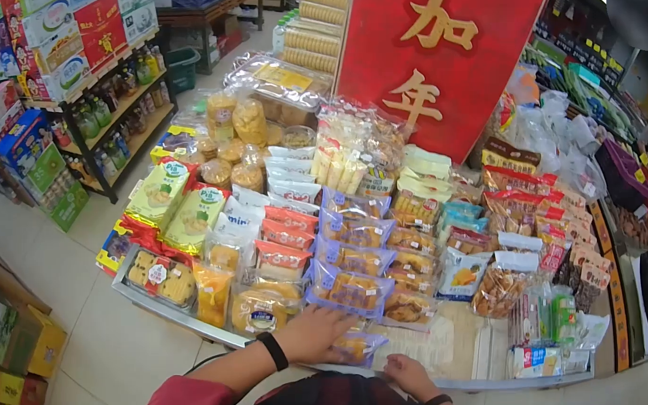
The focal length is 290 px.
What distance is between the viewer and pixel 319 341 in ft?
1.501

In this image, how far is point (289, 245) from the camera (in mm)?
689

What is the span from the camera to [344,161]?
0.758 m

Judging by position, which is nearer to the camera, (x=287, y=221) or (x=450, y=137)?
(x=287, y=221)

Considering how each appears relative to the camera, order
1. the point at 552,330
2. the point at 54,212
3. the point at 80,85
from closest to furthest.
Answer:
the point at 552,330, the point at 80,85, the point at 54,212

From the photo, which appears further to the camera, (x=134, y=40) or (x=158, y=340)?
(x=134, y=40)

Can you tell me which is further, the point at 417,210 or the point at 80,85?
the point at 80,85

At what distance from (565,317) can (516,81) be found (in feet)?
3.060

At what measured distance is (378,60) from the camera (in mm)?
714

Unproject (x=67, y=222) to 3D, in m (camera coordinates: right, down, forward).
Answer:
(-1.613, 0.138, 1.299)

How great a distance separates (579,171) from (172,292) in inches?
59.52

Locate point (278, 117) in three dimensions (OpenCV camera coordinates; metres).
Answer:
(-0.153, -0.285, 0.941)

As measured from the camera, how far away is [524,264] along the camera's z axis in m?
0.673

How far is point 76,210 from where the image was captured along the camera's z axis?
1351mm

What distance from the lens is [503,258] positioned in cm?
67.8

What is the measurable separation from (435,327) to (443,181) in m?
0.425

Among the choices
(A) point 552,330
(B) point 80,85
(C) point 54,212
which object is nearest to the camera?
(A) point 552,330

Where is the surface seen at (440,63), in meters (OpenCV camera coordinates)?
(0.320, -0.375, 0.680)

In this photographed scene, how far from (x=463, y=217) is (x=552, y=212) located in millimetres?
390

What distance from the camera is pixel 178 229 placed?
2.164 feet

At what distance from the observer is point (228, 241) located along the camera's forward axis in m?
0.663

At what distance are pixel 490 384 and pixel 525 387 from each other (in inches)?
4.92

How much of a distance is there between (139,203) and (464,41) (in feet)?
2.988
